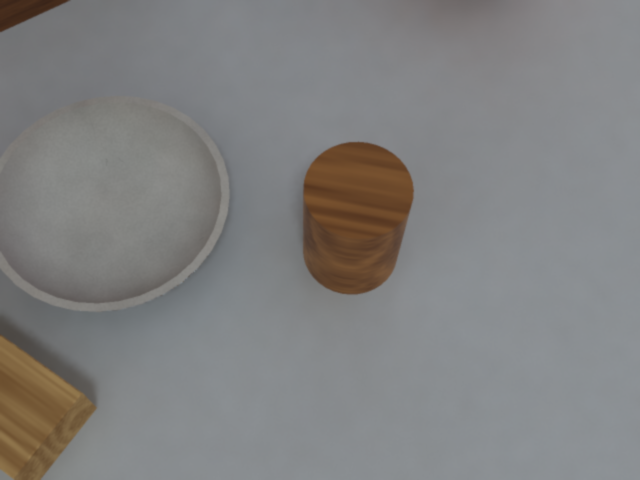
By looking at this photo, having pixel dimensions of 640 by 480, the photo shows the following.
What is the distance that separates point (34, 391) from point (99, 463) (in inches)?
1.35

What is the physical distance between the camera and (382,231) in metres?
0.259

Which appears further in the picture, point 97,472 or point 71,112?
point 71,112

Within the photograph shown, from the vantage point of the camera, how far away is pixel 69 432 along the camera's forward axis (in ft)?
0.890

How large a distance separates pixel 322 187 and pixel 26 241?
0.379 ft

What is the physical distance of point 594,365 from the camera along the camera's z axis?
0.293 meters

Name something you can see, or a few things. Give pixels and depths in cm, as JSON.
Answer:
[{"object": "cylinder", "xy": [355, 216], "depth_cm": 26.1}]

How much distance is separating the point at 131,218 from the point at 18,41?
0.344 feet

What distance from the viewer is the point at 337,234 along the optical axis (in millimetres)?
259

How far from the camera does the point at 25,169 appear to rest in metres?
0.306

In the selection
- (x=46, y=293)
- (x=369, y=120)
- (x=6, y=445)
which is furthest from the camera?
(x=369, y=120)

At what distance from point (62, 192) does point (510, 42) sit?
0.657ft

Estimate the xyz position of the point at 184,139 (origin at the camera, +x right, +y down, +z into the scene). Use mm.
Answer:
(-52, -39, 312)

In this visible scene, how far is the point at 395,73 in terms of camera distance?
346 mm

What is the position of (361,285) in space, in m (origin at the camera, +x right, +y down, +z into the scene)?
(0.015, 0.017, 0.295)

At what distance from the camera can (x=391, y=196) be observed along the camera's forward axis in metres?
0.265

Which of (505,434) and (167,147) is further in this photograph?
(167,147)

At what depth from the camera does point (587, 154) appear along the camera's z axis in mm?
331
